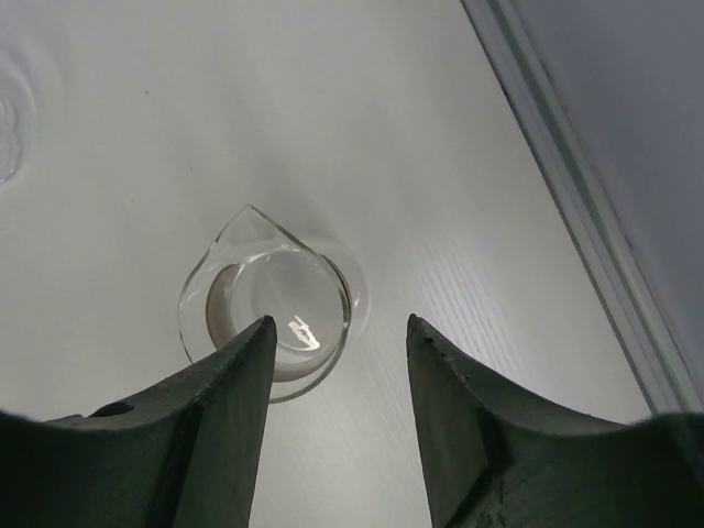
So how far away from us is the spot at [205, 373] in this picture?
A. 16.3 centimetres B. 28.8 centimetres C. 5.2 centimetres D. 9.2 centimetres
D. 9.2 centimetres
I need to know which is nearer the camera, the spot at [559, 360] or the spot at [462, 378].
A. the spot at [462, 378] B. the spot at [559, 360]
A. the spot at [462, 378]
Tell me the distance from the viewpoint to the spot at [8, 189].
A. 20.0 centimetres B. 32.6 centimetres
B. 32.6 centimetres
How far into the scene is the spot at [3, 325], counting from the camera?
A. 32.3 centimetres B. 16.1 centimetres C. 22.8 centimetres D. 11.4 centimetres
A. 32.3 centimetres
